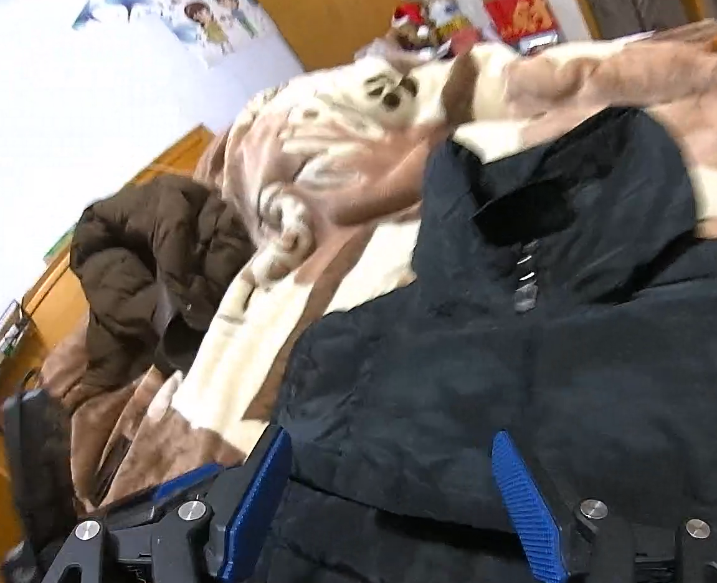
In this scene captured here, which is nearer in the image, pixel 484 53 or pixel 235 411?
pixel 235 411

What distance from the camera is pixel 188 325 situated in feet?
2.07

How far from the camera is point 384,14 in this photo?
1.77m

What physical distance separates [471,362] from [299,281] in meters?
0.39

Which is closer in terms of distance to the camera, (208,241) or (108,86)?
(208,241)

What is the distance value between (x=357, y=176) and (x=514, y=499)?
60.5 centimetres

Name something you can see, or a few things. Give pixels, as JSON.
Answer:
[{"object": "brown jacket", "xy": [156, 267]}]

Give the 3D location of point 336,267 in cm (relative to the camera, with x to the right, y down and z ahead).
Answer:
(-3.4, -3.6, 57.6)

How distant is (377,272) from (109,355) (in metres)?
0.62

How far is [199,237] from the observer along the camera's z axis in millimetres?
717

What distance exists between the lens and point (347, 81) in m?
0.71

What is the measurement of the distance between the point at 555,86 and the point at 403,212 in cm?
37.0

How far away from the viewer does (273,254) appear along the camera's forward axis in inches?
25.91

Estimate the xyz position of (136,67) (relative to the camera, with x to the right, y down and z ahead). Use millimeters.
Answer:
(-1077, -1105, 1380)

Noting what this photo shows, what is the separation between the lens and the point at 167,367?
2.201 ft

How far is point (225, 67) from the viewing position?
177.9cm

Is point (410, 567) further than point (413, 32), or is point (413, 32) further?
point (413, 32)

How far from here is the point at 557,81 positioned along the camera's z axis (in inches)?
21.31
